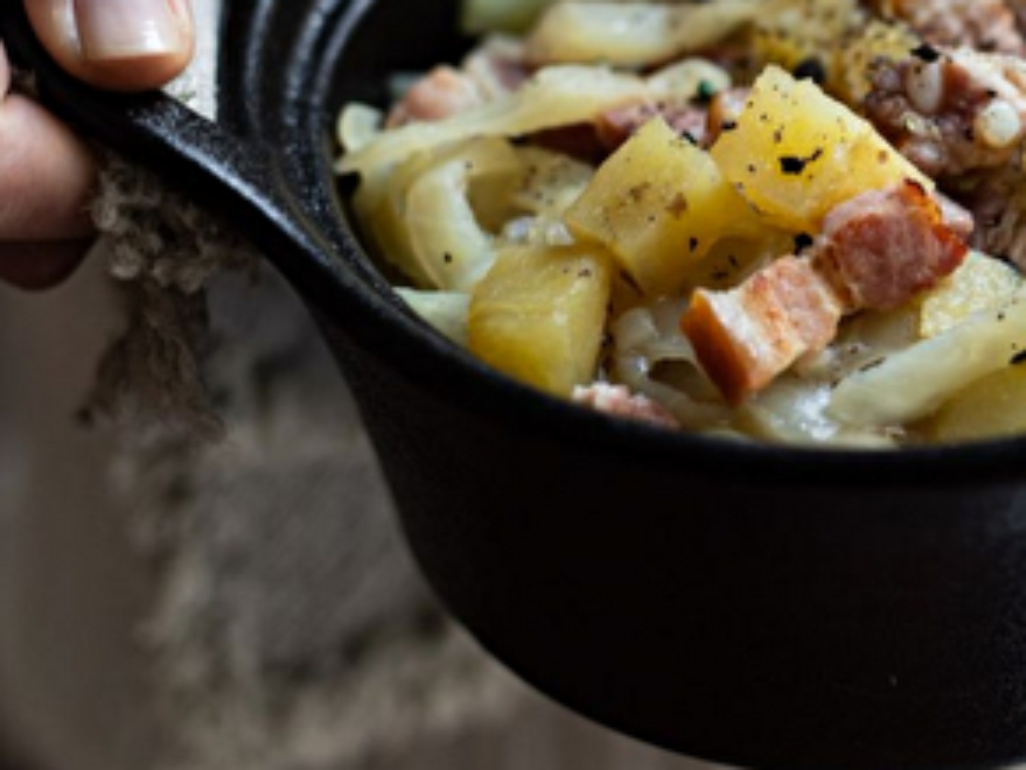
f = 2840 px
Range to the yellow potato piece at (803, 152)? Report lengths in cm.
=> The yellow potato piece at (803, 152) sits about 39.1 cm away.
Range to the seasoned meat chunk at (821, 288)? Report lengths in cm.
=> The seasoned meat chunk at (821, 288) sits about 38.2 cm away.
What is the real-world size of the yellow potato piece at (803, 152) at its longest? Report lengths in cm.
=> close to 3.0 cm
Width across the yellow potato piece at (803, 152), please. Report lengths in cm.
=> 2.0 cm
